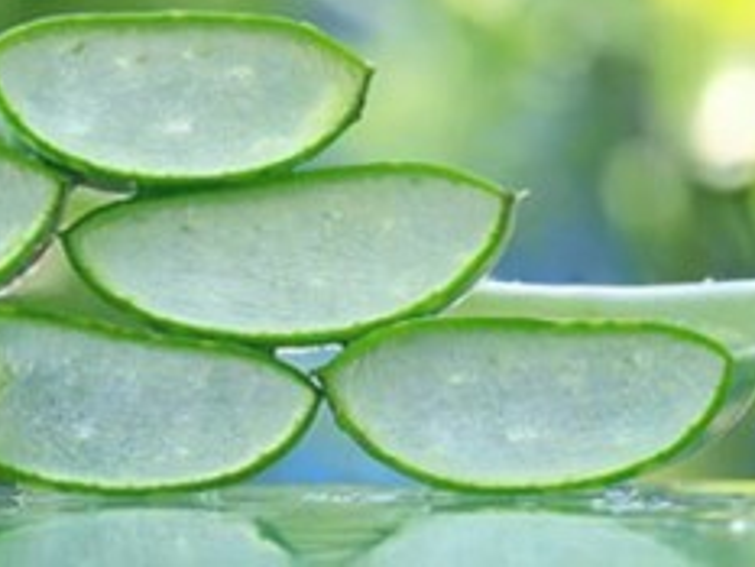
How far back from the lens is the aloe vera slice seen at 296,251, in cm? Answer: 53.1 cm
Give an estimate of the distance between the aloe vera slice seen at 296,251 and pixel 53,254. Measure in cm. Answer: 3.1 cm
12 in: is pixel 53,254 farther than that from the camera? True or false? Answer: true
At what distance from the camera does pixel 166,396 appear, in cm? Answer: 53.2 cm
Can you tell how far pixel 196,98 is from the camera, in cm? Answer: 53.1 cm
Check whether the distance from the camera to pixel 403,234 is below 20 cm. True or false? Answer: false
